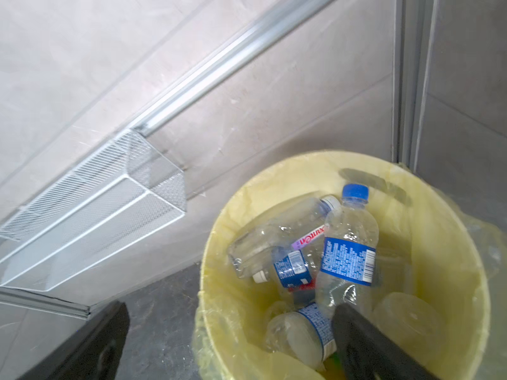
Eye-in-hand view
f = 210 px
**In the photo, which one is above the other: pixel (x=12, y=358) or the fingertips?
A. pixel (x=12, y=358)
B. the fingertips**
B

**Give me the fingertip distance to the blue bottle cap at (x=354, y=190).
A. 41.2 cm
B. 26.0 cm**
B

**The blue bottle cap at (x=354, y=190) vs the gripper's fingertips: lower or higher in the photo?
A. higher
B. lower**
A

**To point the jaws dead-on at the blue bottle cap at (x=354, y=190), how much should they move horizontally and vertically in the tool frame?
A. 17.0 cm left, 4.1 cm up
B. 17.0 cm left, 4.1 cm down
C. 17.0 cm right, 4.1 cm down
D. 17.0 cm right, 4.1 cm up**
C

